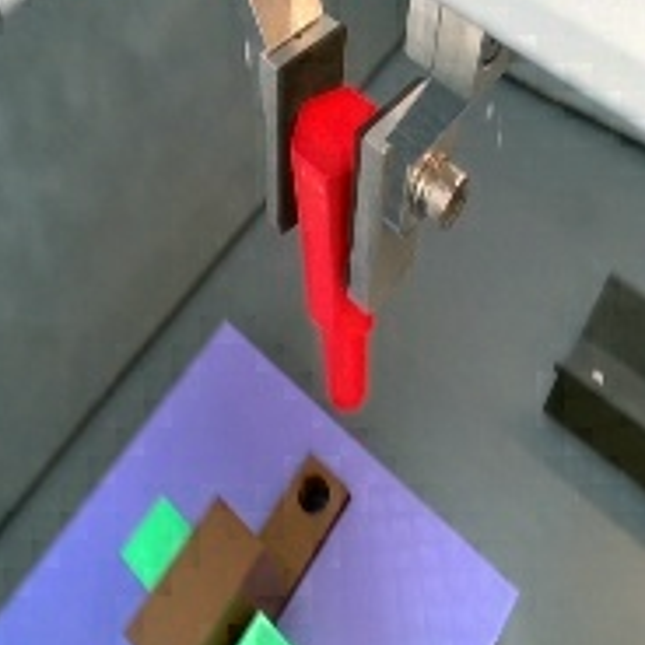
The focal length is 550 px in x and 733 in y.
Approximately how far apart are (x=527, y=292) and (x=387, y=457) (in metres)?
0.160

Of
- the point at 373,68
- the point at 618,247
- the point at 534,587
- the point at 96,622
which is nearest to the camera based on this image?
the point at 96,622

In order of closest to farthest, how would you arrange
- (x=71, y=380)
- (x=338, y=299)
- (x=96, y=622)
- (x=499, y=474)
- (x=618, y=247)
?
1. (x=338, y=299)
2. (x=96, y=622)
3. (x=499, y=474)
4. (x=71, y=380)
5. (x=618, y=247)

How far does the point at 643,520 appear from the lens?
0.369 metres

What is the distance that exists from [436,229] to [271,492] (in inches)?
9.65

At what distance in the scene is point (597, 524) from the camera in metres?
0.370

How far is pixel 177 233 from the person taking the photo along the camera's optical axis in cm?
46.2

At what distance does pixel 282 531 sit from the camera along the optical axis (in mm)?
315

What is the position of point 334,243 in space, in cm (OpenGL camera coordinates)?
(0.3, 1.6, -14.6)

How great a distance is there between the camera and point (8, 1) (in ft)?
1.628

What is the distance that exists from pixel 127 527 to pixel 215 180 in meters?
0.241

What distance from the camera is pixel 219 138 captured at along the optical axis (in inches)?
18.92

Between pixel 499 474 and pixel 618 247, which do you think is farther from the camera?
pixel 618 247

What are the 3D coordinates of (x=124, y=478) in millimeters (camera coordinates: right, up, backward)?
(-127, -75, -345)

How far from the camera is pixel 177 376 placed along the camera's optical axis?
0.439 metres

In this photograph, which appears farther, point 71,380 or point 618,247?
point 618,247

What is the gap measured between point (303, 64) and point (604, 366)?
355 mm

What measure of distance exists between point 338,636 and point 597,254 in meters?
0.326

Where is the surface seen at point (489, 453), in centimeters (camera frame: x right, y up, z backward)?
(11.9, -7.1, -39.6)

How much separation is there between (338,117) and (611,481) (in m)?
0.333

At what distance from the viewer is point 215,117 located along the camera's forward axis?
0.478m

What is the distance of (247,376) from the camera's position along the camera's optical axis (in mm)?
372

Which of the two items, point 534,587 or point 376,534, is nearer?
point 376,534
